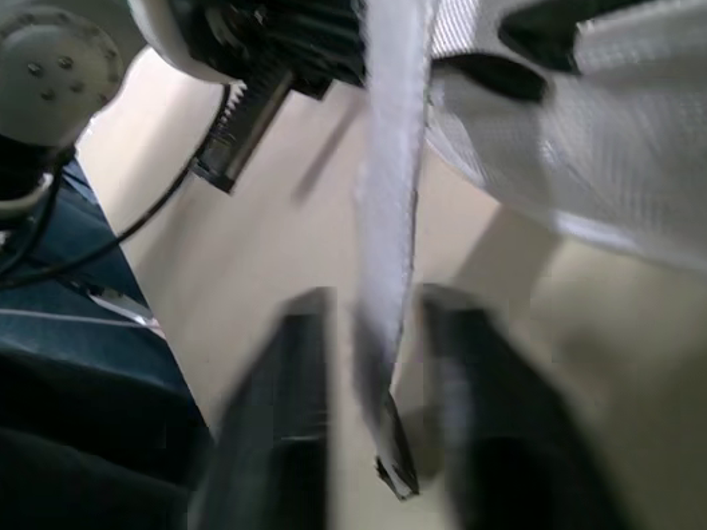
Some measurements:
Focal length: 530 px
1. I'd like to know which is nearer the camera: the point at column 599, row 387 or the point at column 101, row 78.
The point at column 599, row 387.
2. The point at column 313, row 143 vs the point at column 395, row 501: is the first one nearer the camera? Yes or no?
No.
3. Where along the depth axis is the point at column 313, row 194, counting from the camera? (in cm)
Approximately 21.6 centimetres.
4. Please determine whether the point at column 40, row 46 is closer to the camera than the point at column 192, row 292. Yes or no?
Yes.
